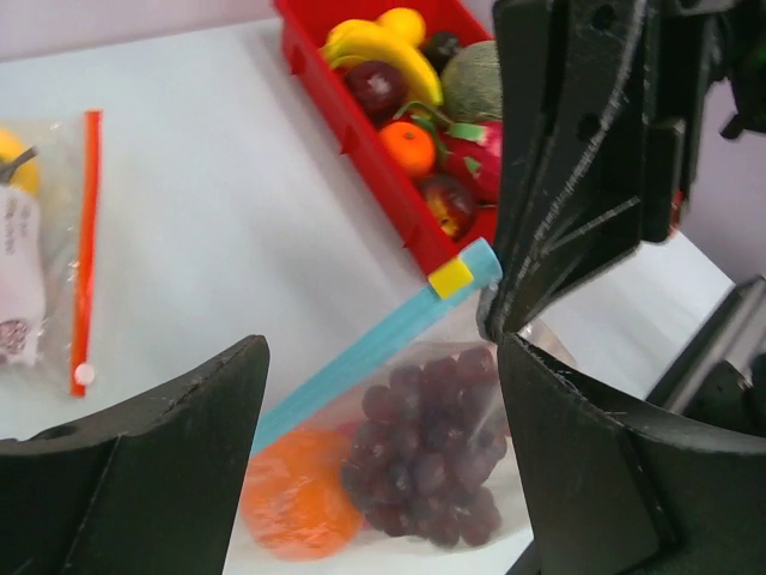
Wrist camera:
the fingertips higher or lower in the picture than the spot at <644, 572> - higher
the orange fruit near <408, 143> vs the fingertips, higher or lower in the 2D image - higher
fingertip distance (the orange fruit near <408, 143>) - 434 mm
